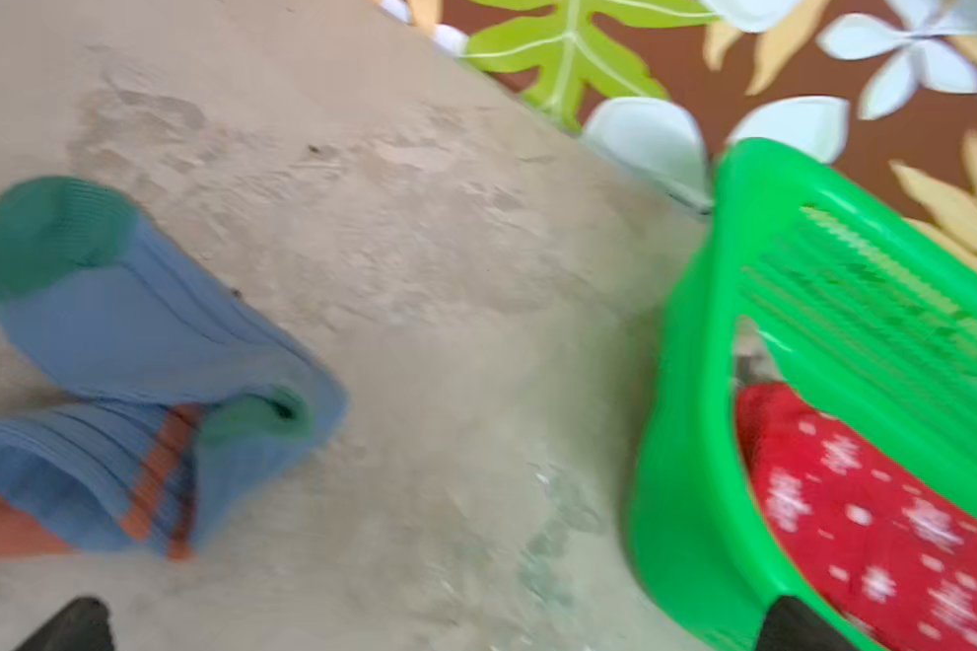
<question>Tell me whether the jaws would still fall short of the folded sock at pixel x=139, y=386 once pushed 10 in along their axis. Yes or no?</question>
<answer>No.</answer>
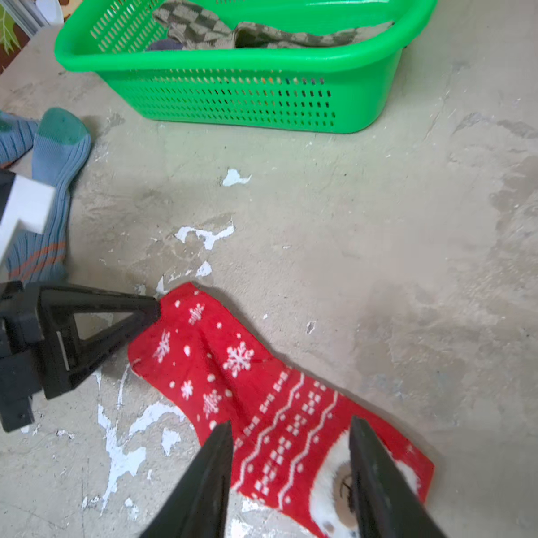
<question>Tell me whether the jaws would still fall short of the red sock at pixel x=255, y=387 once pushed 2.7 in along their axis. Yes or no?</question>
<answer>Yes.</answer>
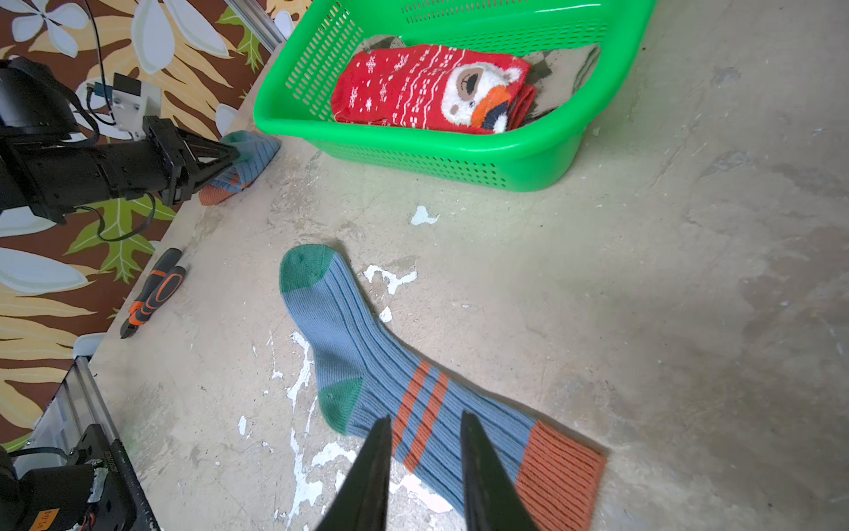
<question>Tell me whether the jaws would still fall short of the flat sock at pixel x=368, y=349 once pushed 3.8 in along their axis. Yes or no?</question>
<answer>Yes.</answer>
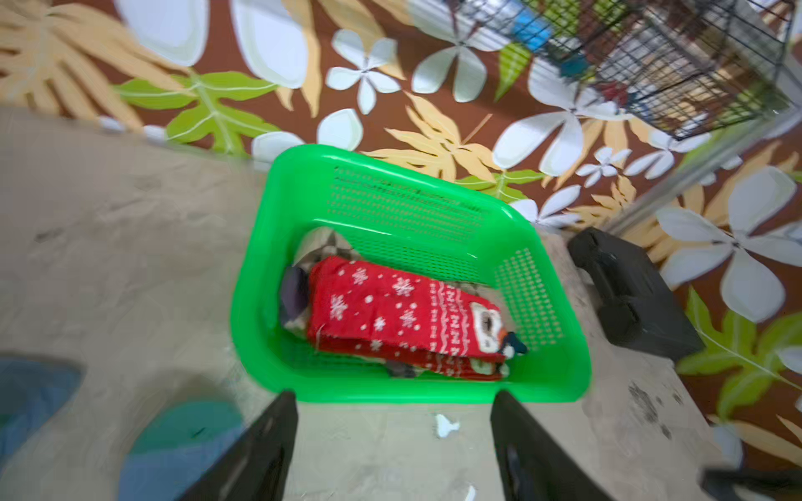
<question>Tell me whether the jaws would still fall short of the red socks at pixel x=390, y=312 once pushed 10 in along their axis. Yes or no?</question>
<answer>No.</answer>
